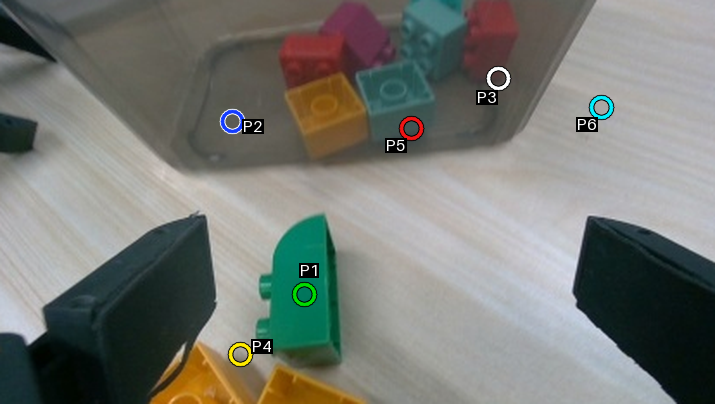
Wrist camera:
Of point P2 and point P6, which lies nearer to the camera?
Point P2.
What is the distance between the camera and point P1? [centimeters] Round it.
12 cm.
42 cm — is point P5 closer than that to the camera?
Yes.
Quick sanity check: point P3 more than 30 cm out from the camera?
No.
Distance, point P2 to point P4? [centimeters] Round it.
10 cm.
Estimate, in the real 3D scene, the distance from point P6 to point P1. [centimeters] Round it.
19 cm.
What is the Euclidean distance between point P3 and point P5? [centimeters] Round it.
4 cm.
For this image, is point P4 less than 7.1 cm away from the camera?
No.
